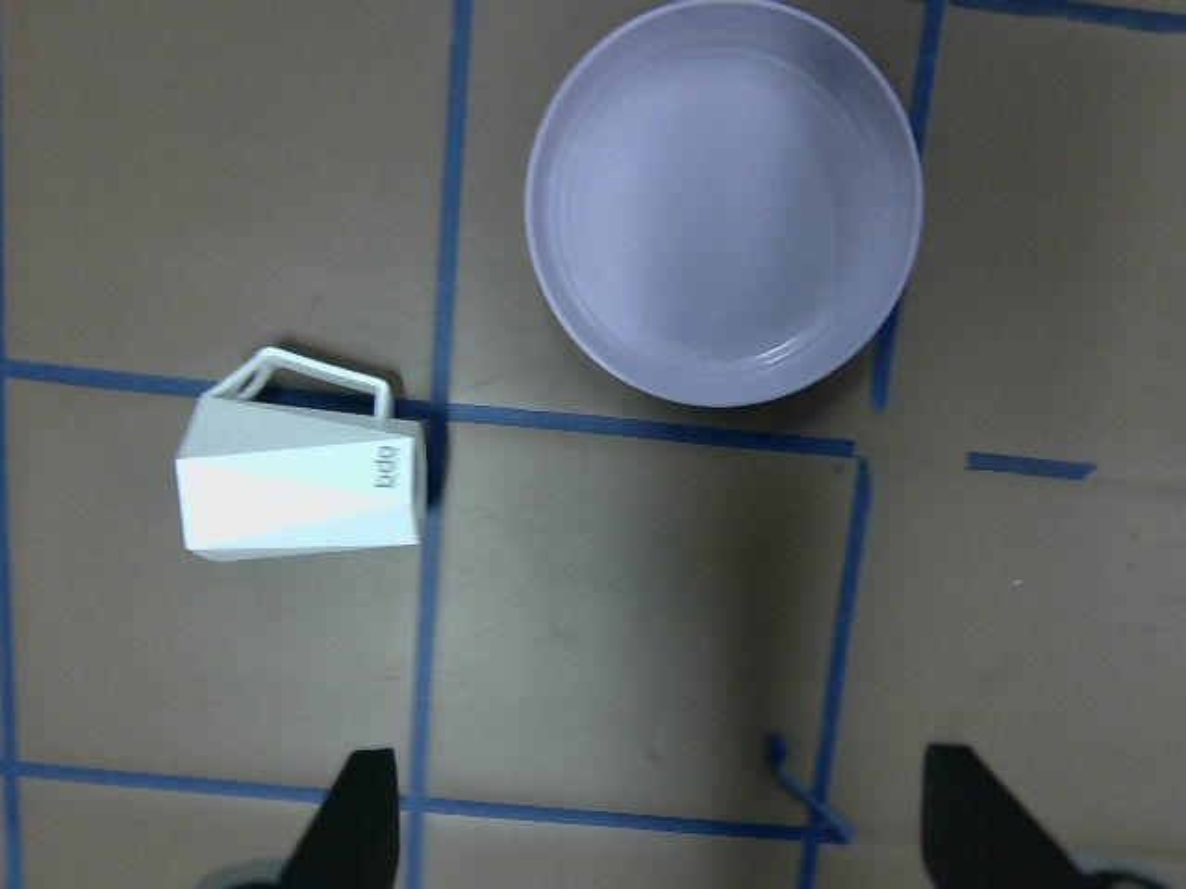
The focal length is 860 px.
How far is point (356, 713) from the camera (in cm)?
50.4
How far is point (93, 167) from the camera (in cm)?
44.6
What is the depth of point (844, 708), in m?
0.508
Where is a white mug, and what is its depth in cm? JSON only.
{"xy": [295, 497], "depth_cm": 40.9}
